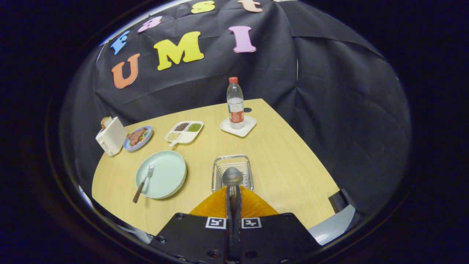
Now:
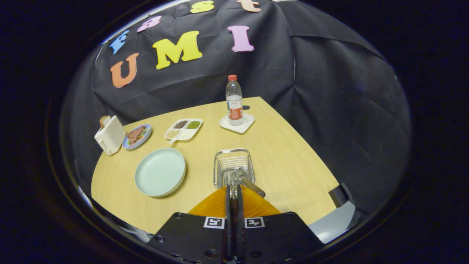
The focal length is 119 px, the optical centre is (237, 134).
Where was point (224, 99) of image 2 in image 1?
[225, 101]
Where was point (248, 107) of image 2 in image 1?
[250, 109]
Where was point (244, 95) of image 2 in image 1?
[246, 97]
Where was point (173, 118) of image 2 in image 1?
[174, 121]
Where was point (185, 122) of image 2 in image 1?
[186, 125]
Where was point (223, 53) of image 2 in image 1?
[225, 54]
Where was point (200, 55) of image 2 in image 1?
[201, 56]
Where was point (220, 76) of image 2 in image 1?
[222, 77]
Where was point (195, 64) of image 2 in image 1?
[197, 65]
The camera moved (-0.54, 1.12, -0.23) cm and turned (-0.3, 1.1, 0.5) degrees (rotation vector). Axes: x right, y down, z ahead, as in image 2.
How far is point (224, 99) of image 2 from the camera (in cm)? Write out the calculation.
Same point in image 1: (225, 101)
Lens distortion: too large to triangulate
Estimated depth ≈ 87.3 cm
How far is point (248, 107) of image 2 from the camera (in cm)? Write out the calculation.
Same point in image 1: (250, 109)
Lens distortion: too large to triangulate
Estimated depth ≈ 63.7 cm
